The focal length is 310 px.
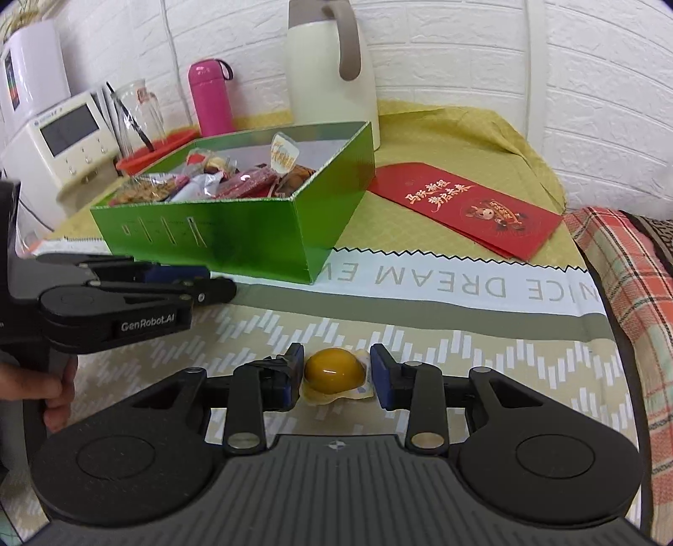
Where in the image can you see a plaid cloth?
(623, 269)

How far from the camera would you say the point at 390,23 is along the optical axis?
37.8 centimetres

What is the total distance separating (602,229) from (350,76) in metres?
0.450

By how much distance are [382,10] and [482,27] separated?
16.1cm

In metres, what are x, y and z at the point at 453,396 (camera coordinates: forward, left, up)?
(0.084, -0.034, -0.037)

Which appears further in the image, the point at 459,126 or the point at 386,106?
the point at 386,106

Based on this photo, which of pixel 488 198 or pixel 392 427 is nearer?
pixel 392 427

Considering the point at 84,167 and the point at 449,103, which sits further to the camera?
the point at 84,167

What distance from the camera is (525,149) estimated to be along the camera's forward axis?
1.377 feet

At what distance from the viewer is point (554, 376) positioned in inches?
5.52

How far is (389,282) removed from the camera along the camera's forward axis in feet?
0.720

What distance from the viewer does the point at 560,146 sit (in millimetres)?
416

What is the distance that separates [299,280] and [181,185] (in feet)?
0.598

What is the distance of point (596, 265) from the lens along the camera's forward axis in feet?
1.225

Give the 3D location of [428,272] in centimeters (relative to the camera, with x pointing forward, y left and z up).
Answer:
(22.1, -6.5, 0.0)

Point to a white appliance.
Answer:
(63, 139)

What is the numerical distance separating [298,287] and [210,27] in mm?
574

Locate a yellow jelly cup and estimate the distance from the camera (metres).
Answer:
(335, 372), 0.126 metres

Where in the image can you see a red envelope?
(467, 208)

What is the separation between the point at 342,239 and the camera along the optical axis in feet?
0.880

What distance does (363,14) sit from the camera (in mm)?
377
